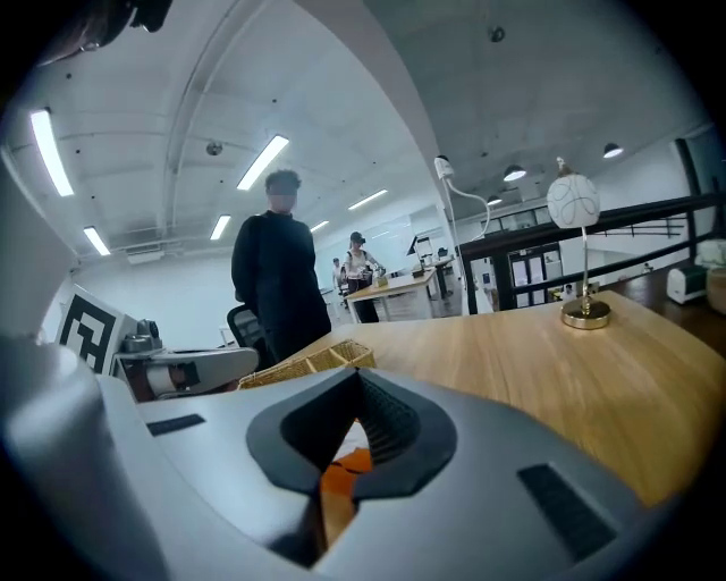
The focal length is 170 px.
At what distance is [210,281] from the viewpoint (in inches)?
157.39

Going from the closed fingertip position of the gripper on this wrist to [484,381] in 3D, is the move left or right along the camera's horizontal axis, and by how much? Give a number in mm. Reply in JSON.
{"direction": "right", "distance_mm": 248}

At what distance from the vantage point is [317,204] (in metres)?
5.364

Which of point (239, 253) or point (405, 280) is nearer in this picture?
point (239, 253)

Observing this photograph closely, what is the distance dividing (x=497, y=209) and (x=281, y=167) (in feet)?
23.806

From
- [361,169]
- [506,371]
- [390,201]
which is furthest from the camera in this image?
[390,201]

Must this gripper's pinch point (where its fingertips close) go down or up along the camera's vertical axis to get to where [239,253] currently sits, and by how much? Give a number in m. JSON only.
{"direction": "up", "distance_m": 0.212}

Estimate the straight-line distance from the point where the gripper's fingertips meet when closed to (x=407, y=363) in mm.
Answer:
367

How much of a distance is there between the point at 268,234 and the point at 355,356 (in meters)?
0.748

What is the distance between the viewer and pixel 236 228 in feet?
15.368

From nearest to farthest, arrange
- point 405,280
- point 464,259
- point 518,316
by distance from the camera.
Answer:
point 518,316
point 464,259
point 405,280

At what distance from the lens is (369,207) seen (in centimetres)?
540.2

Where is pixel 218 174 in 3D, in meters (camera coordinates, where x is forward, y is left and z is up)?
(2.429, 2.793, 2.192)

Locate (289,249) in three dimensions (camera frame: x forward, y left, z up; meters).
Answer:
(0.873, 0.379, 0.196)

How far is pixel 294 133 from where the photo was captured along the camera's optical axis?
2.306 m

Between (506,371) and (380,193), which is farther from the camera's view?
(380,193)

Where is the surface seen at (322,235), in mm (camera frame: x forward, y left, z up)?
(6330, 1440, 1915)

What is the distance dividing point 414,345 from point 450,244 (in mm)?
4996

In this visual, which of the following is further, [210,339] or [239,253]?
[210,339]

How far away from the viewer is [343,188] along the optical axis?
4.825 m

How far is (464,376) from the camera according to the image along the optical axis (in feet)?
0.988

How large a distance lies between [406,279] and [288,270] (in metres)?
1.572

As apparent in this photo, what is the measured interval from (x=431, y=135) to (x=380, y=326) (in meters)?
1.880

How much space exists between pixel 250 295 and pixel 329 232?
579.3cm

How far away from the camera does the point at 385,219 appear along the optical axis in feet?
17.406

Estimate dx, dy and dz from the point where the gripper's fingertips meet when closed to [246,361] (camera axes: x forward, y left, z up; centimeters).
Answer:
(3.7, 10.6, -2.2)

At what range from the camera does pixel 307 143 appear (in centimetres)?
267.5
